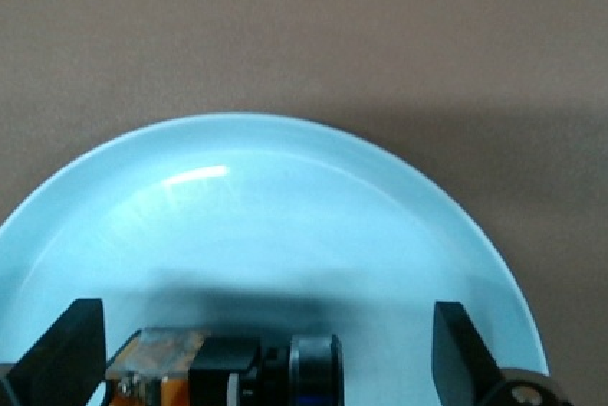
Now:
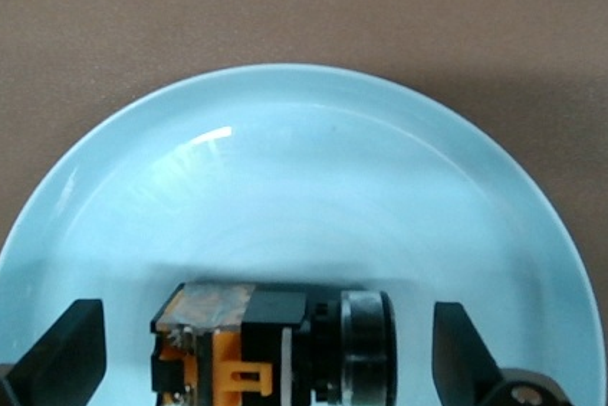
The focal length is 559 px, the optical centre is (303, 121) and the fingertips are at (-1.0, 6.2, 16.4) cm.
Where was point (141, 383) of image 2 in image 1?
out of view
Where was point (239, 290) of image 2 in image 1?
[193, 335]
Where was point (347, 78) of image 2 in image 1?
[297, 126]
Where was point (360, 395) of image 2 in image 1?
out of view
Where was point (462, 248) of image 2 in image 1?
[411, 290]
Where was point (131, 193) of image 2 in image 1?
[89, 241]
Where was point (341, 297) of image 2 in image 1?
[291, 342]
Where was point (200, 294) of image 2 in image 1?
[155, 340]
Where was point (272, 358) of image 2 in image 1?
[219, 405]
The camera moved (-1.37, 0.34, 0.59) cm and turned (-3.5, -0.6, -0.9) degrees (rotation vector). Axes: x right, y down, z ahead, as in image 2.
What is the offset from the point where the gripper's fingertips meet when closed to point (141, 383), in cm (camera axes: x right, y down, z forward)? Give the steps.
In image 1: out of view, so can't triangulate
Depth by eye ≈ 18.0 cm
Right of the camera = (x - centre x) × depth / focal length = (141 - 303) × 18.0 / 559 = -5.2 cm
Down from the camera = (y - centre y) × depth / focal length = (383 - 121) × 18.0 / 559 = 8.4 cm
From the fingertips = (right, down, depth) - fingertips = (-5.2, 8.4, 18.0) - (-1.0, 6.2, 16.4) = (-4.2, 2.2, 1.6) cm
Would the fingertips close on that exact spot? no
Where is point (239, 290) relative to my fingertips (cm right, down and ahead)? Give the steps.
In image 1: (193, 335)
Lens distortion: small
With the camera's turn undone = (193, 335) rotated by (3.5, 0.6, 0.9) degrees = (198, 295)
Shift in x = 198 - 239 = -41 px
Pixels from centre = 198 - 303 = -105 px
Depth = (focal length × move right - pixels from centre × move ahead) / shift = (559 × (-1.37) - (-105) × 0.59) / (-41) = (-765.83 - (-61.95)) / (-41) = -703.88 / (-41) = 17.2 cm
Right of the camera = (x - centre x) × depth / focal length = (239 - 303) × 17.2 / 559 = -2.0 cm
Down from the camera = (y - centre y) × depth / focal length = (290 - 121) × 17.2 / 559 = 5.2 cm
From the fingertips = (right, down, depth) - fingertips = (-2.0, 5.2, 17.2) - (-1.0, 6.2, 16.4) = (-1.0, -1.0, 0.8) cm
Would the fingertips close on that exact spot? maybe
